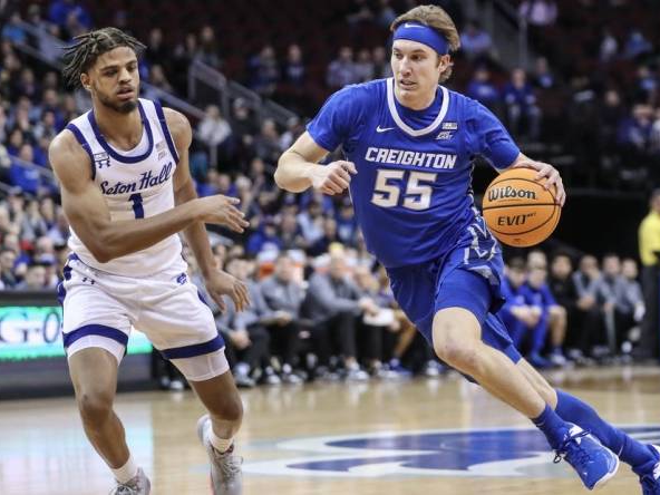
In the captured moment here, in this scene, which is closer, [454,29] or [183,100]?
[454,29]

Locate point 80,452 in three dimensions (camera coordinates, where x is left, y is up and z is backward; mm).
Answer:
(1588, -1304, -8889)

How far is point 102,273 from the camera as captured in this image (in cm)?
618

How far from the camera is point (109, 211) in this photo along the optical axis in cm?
613

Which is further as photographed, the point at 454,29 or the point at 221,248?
the point at 221,248

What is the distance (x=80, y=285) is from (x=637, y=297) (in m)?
13.4

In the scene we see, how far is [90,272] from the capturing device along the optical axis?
6193mm

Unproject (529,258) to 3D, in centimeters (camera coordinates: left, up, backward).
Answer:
(-266, -14, -1859)

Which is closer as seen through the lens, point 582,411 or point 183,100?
point 582,411

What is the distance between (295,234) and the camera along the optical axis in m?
17.5

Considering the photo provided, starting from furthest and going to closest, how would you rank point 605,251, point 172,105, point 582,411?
1. point 605,251
2. point 172,105
3. point 582,411

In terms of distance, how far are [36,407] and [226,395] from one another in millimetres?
6469

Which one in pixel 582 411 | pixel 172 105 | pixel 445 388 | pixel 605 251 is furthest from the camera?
pixel 605 251

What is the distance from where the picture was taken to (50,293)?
13.3m

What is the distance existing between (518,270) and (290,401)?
537 centimetres

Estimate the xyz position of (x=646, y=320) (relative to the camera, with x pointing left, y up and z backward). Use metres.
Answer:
(-3.92, -0.90, -17.22)

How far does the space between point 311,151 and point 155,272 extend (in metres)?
0.89

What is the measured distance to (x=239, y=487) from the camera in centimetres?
661

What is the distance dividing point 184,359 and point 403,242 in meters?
1.13

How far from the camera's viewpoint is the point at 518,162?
250 inches

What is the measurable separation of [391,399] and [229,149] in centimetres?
743

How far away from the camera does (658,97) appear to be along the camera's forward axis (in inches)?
906

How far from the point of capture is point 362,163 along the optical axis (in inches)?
248
